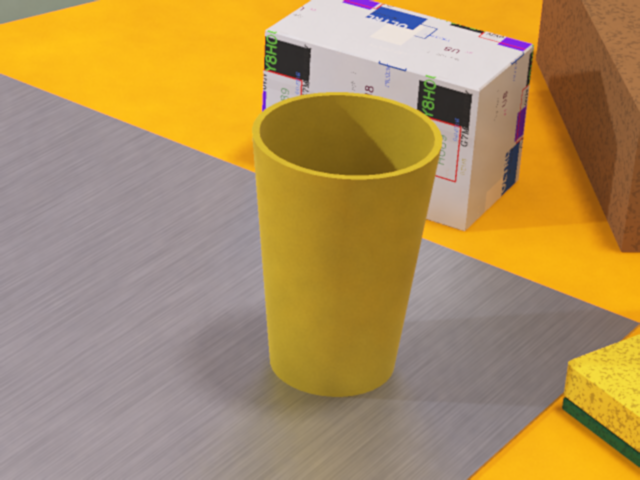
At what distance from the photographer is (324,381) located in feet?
2.655

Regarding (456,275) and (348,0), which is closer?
(456,275)

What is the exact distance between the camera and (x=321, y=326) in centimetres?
79.2

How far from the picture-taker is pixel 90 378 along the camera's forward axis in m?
0.816

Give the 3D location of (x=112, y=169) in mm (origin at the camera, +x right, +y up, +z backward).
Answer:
(-104, 35, -975)

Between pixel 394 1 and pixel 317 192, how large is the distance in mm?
448

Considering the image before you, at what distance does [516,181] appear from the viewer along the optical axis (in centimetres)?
98.8

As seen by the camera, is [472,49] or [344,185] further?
[472,49]

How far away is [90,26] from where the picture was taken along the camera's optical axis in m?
1.127

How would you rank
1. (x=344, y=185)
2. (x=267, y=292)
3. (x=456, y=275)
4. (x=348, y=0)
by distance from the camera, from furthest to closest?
(x=348, y=0) > (x=456, y=275) > (x=267, y=292) > (x=344, y=185)

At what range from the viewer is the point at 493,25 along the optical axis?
1.159 meters

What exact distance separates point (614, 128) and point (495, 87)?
6.6 cm

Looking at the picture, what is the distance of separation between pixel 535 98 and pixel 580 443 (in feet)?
1.055

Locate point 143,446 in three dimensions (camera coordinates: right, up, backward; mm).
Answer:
(-70, -82, -777)

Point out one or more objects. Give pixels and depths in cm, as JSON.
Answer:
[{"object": "cup", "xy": [340, 233], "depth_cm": 76.4}]

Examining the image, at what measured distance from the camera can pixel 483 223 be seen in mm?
951

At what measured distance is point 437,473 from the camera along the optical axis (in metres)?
0.772

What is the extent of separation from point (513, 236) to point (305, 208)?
20.6 centimetres
